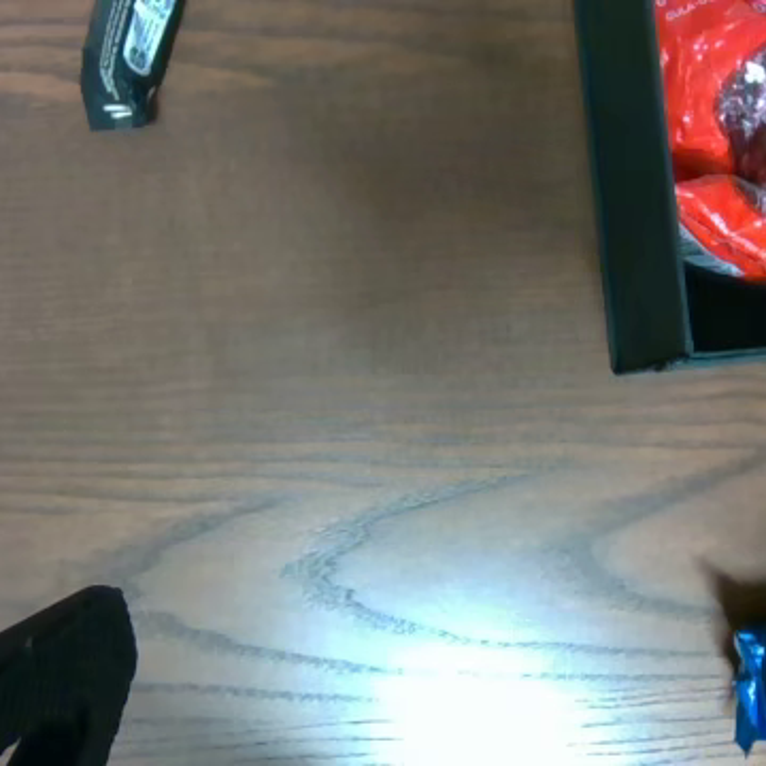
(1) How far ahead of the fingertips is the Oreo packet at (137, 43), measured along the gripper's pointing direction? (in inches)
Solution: 9.6
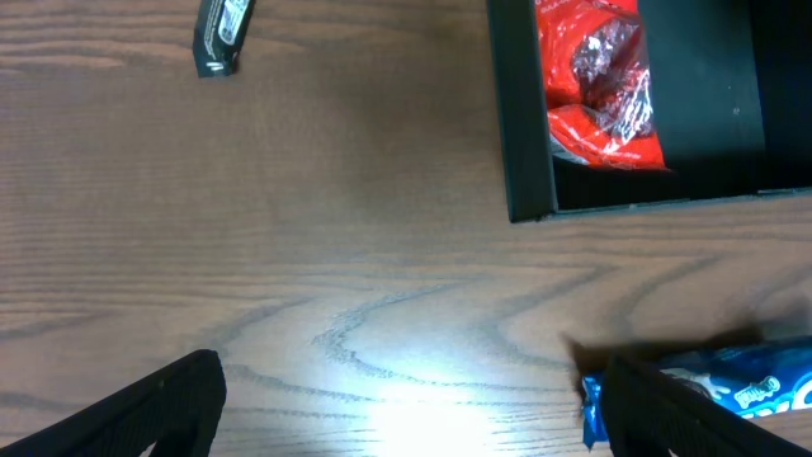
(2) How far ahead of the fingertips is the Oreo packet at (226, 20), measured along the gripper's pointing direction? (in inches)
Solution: 9.6
